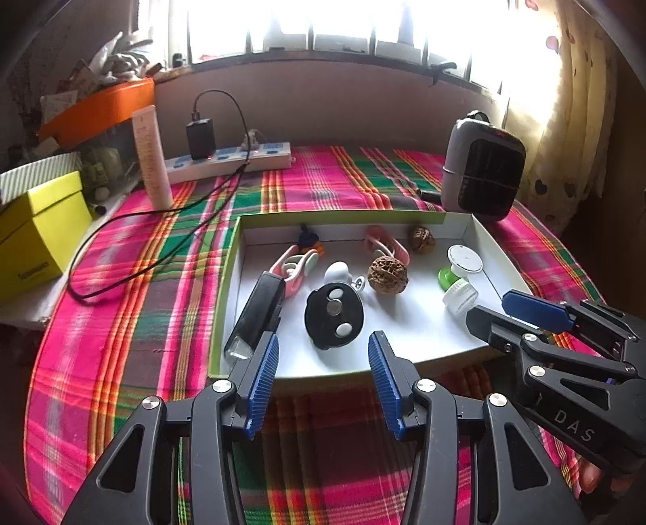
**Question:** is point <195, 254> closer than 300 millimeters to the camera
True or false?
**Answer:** True.

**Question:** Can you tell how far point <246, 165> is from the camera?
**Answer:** About 334 millimeters.

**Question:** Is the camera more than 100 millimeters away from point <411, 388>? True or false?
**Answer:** False.

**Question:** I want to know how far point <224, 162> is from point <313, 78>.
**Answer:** About 292 millimeters.

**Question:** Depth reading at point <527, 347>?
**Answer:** About 80 millimeters.

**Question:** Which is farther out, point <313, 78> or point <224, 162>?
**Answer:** Point <313, 78>.

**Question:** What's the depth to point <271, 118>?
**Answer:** About 465 millimeters.

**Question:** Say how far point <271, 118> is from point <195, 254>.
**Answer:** About 408 millimeters.

